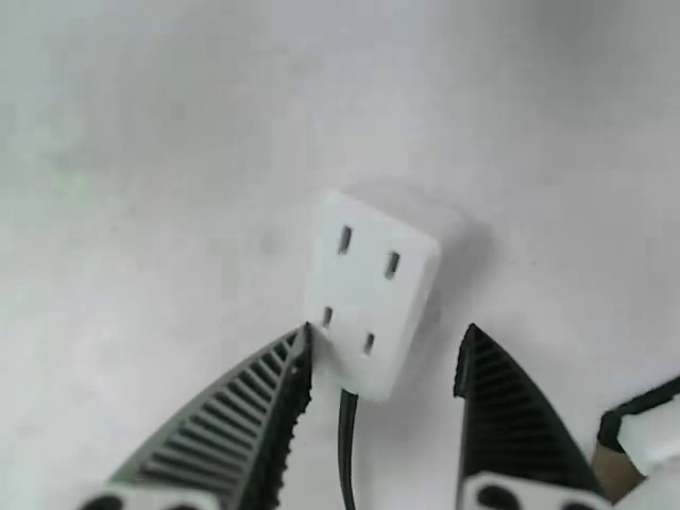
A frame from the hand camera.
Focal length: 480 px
> How long is the white outlet block at column 376, row 260 from one end to the other? No need to be exact.
5 cm
> More than 6.6 cm wide: is that true of the white outlet block at column 376, row 260?
no
